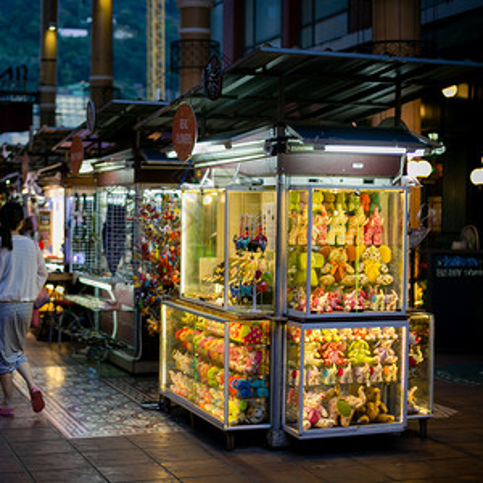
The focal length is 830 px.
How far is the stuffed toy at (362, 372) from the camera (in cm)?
669.1
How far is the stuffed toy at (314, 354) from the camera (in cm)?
650.0
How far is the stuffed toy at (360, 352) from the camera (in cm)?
668.0
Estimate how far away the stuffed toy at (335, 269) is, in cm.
662.1
